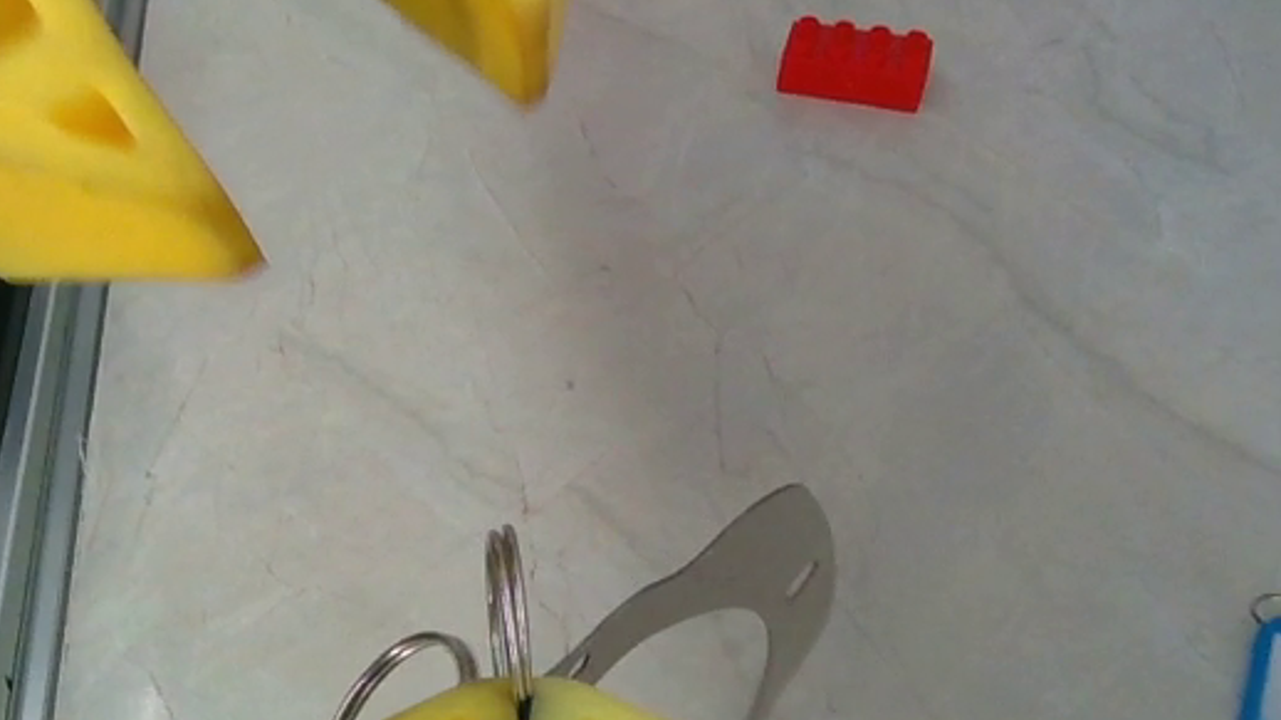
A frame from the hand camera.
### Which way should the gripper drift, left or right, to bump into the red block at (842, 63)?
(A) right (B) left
A

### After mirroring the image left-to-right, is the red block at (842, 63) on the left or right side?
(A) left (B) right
A

